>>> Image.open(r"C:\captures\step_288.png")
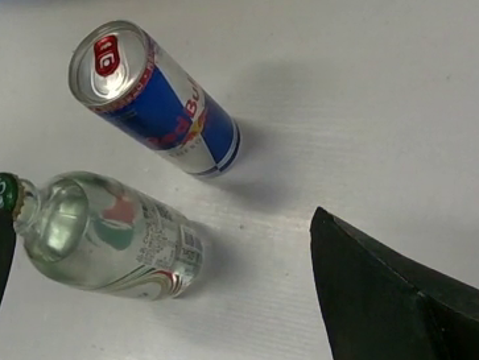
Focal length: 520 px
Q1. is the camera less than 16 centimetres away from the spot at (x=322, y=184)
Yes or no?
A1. No.

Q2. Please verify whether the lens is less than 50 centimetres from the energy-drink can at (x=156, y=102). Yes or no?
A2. Yes.

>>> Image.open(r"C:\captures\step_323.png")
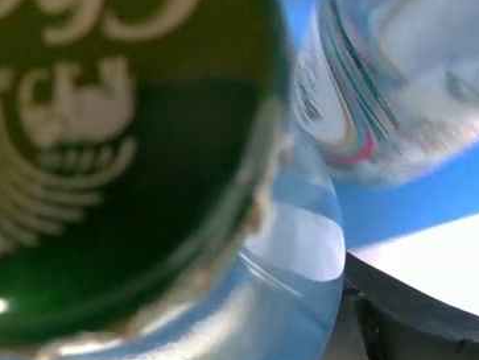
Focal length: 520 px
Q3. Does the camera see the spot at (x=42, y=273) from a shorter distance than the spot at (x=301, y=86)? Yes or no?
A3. Yes.

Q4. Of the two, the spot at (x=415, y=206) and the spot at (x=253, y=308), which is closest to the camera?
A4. The spot at (x=253, y=308).

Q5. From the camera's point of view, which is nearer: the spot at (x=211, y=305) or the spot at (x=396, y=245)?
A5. The spot at (x=211, y=305).

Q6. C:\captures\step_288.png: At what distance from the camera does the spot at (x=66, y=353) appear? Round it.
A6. 38 centimetres.

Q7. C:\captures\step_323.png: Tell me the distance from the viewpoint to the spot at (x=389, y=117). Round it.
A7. 14 centimetres.

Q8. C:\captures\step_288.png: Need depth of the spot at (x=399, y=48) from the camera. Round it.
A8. 36 centimetres.

